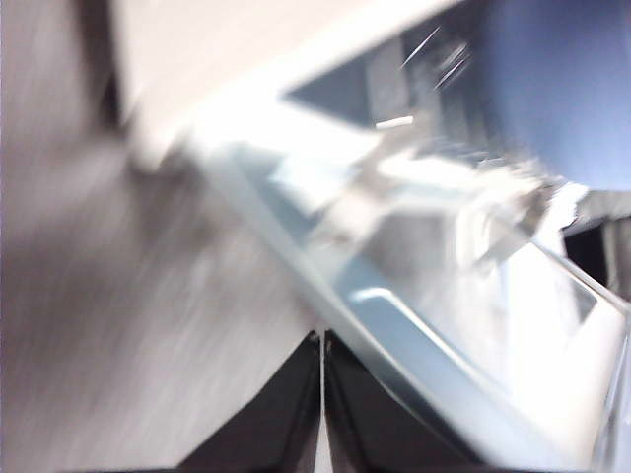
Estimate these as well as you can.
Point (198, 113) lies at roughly 14 centimetres from the camera.
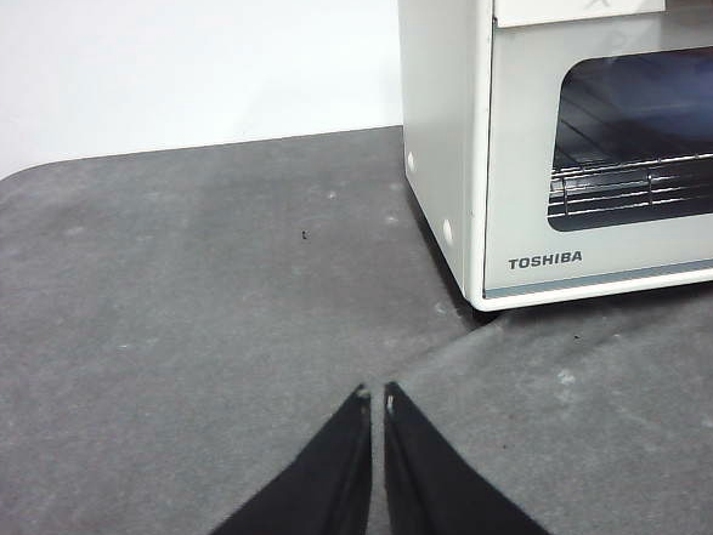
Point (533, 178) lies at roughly 27 centimetres from the camera.
